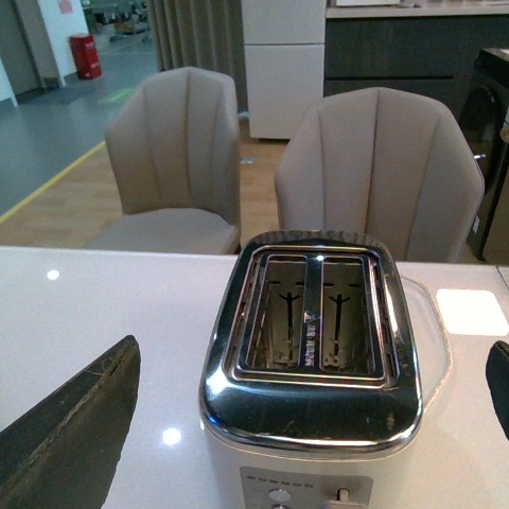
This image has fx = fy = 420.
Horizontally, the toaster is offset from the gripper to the right.
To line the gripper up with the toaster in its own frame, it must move 0.14 m down.
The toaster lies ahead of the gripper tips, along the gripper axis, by 0.13 m.
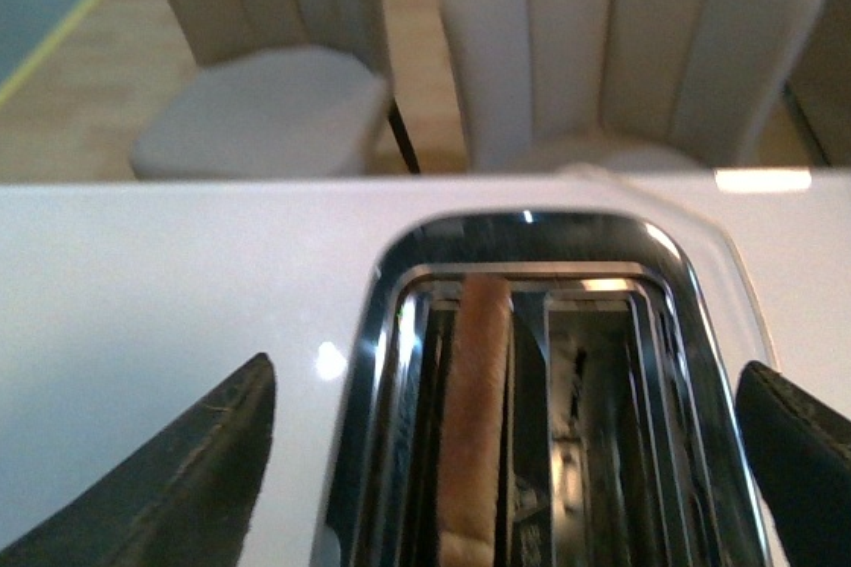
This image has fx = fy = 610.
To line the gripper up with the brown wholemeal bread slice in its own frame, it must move 0.08 m down.
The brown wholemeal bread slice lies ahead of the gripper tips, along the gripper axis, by 0.07 m.
